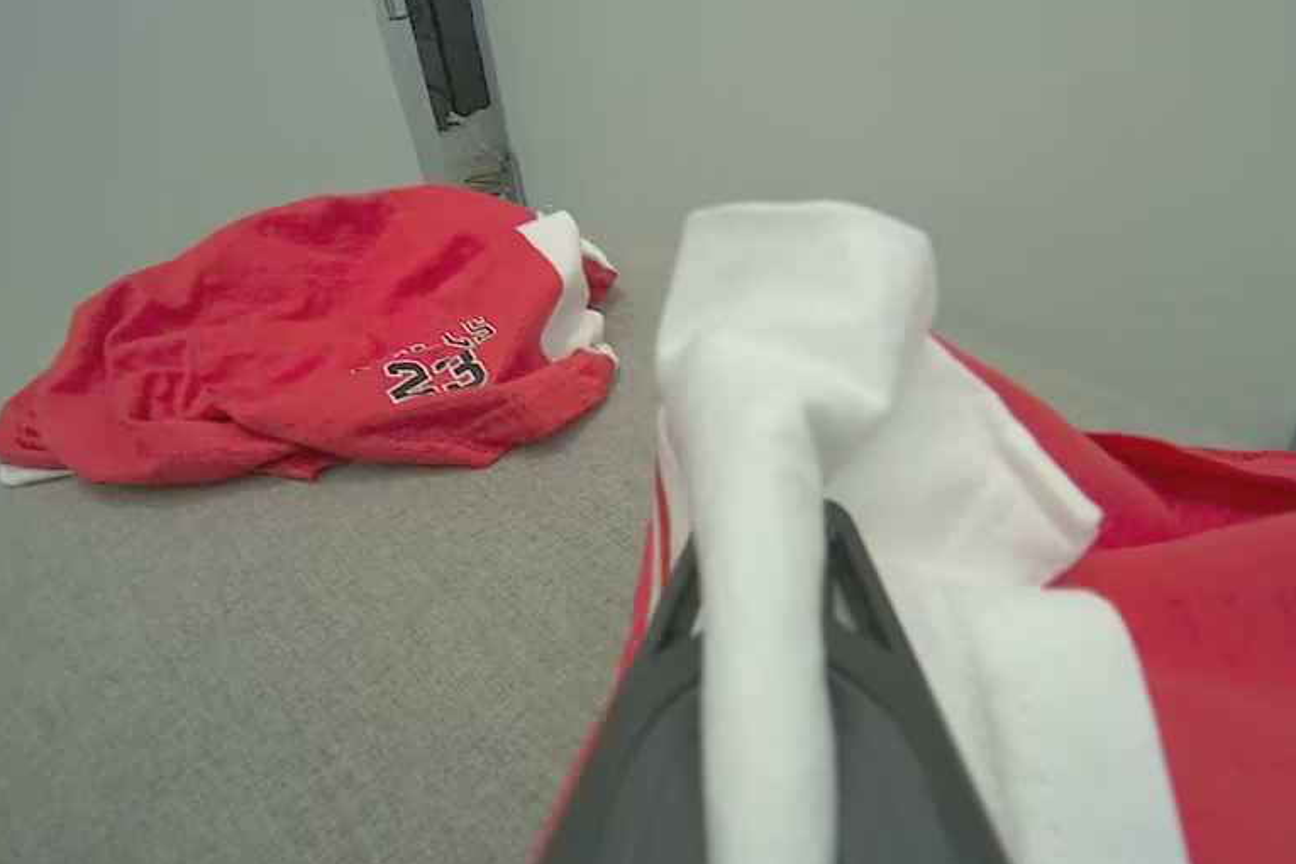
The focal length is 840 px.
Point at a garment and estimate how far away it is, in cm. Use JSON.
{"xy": [370, 326], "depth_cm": 39.4}
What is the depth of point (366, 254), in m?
0.43
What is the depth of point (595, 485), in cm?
29.6
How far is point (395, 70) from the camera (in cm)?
77.9
